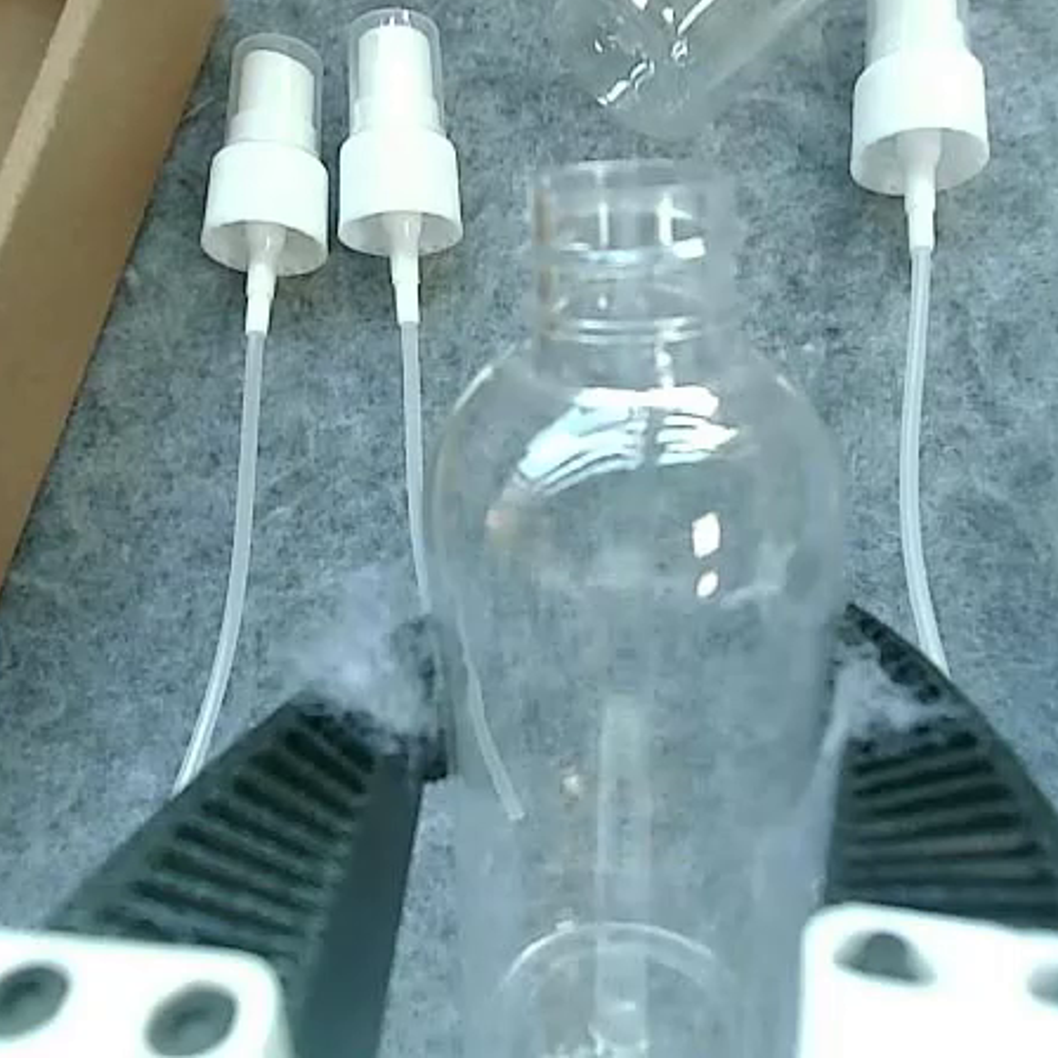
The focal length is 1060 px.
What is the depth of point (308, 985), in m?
0.082
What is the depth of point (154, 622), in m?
0.199
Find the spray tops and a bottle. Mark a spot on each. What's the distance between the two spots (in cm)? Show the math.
Spray tops: at (395, 138), depth ≈ 19.2 cm
Bottle: at (641, 634), depth ≈ 10.9 cm
Difference across the image ≈ 8.5 cm
Depth difference = 19.2 − 10.9 = 8.3 cm
Straight-line distance = √(difference across the image² + depth difference²) = √(8.5² + 8.3²) = 11.9 cm
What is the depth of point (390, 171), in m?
0.190
